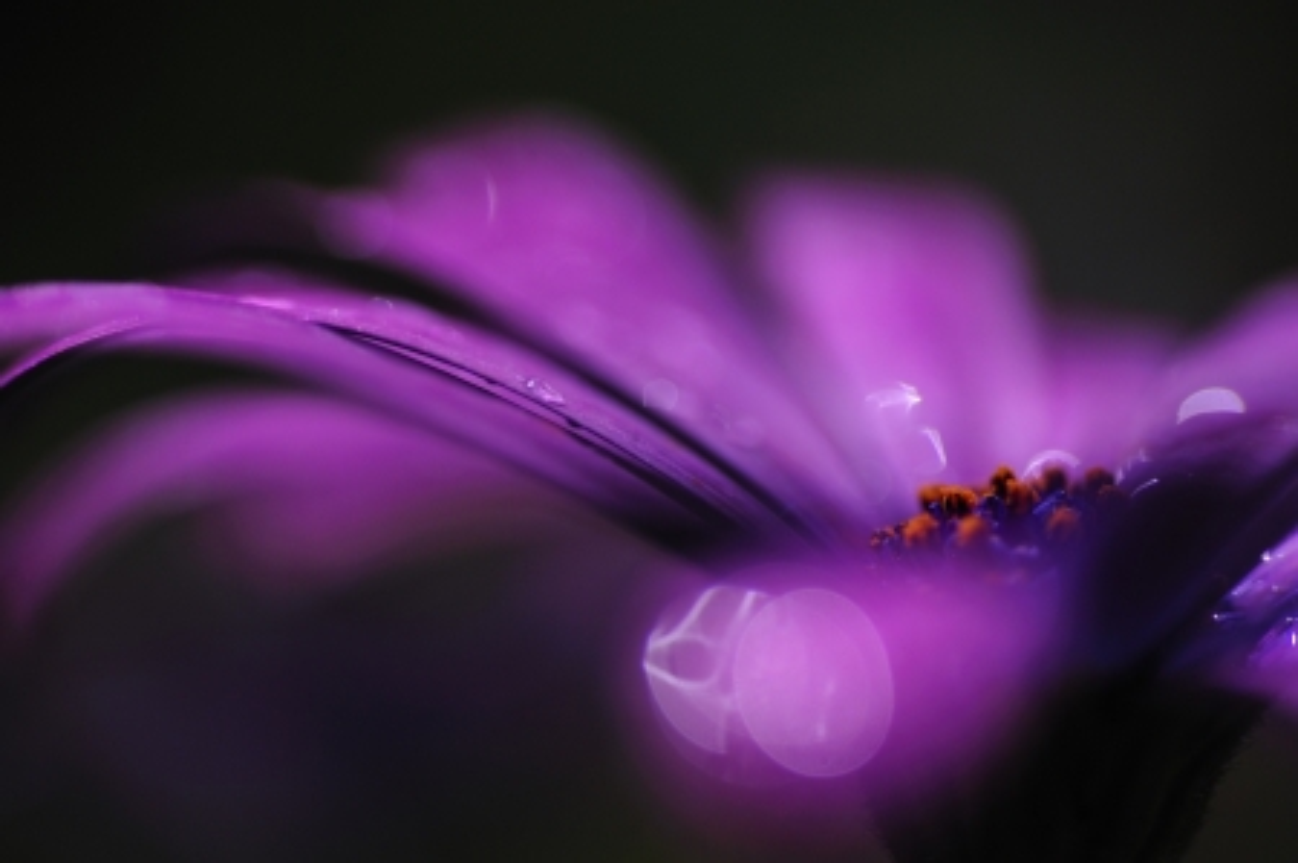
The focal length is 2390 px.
> Edge to edge, how wide is the flower petal at pixel x=595, y=292 in inches?
About 0.3 inches
